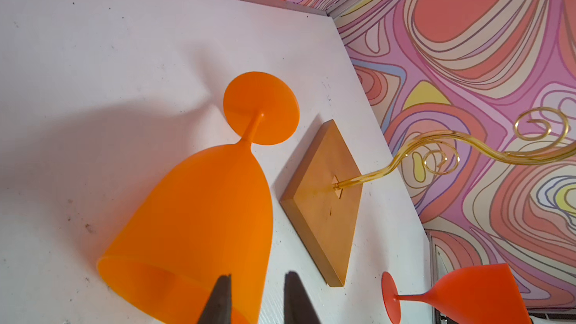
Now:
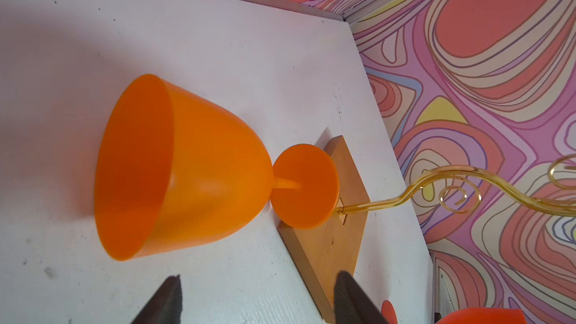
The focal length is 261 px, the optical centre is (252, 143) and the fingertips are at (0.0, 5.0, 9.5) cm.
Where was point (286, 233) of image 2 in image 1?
[287, 204]
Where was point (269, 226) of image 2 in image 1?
[271, 199]
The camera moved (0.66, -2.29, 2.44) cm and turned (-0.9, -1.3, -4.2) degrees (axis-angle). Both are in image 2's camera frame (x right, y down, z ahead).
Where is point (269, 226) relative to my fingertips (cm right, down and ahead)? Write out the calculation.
Match in image 1: (271, 199)
Lens distortion: small, but non-square pixels can throw off triangulation
Depth ≈ 26.3 cm
Right of the camera ≈ 1.8 cm
Down from the camera ≈ 7.8 cm
From the fingertips = (right, down, depth) - fingertips = (1.8, 7.8, 26.3) - (0.0, 5.0, 9.5) = (1.8, 2.8, 16.8) cm
Would the fingertips close on that exact spot? no
